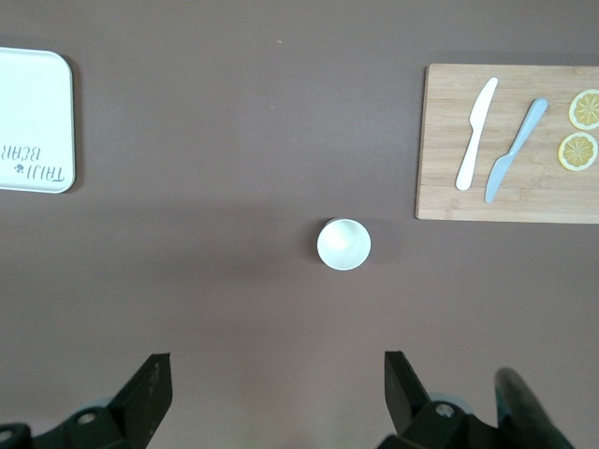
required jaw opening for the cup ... 3.0 in
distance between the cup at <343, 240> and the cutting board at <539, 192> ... 12.9 in
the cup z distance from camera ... 22.0 in
